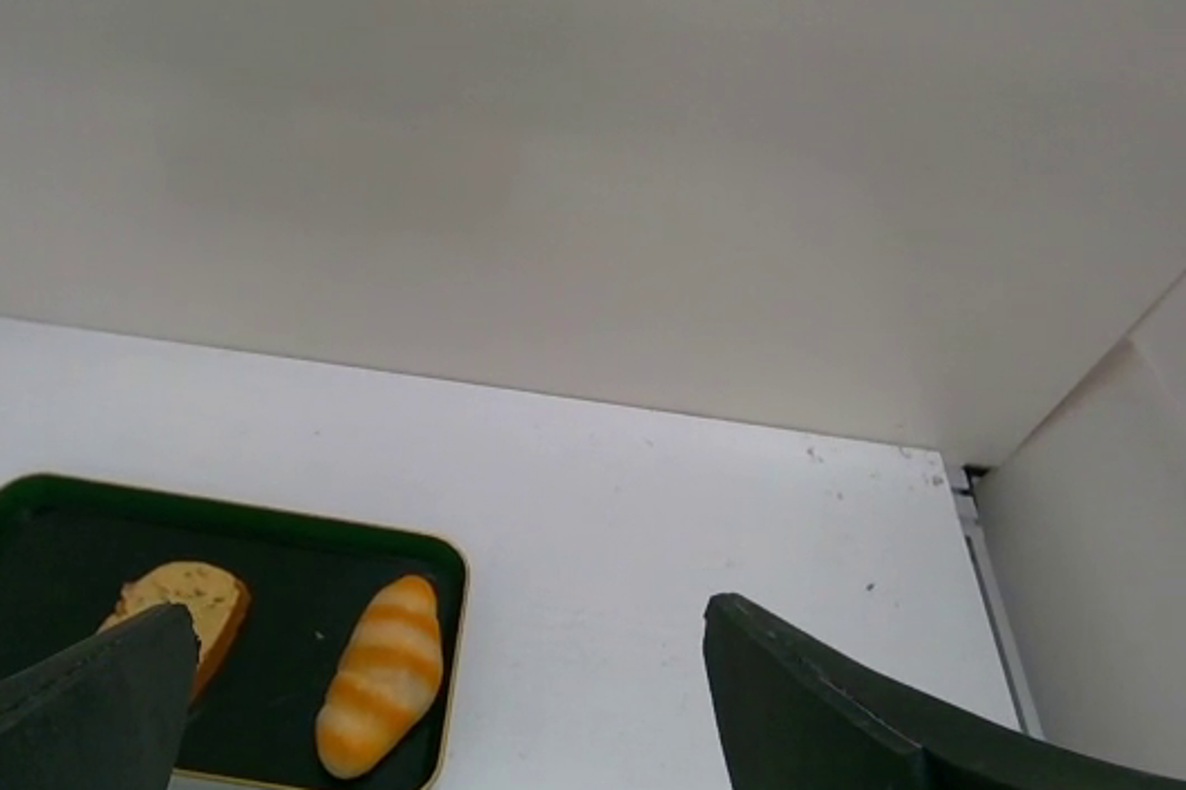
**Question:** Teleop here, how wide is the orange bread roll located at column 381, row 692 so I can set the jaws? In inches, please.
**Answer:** 2.3 in

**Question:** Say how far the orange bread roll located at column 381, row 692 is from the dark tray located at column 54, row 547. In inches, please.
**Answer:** 9.7 in

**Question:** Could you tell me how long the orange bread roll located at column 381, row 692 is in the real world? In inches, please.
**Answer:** 5.0 in

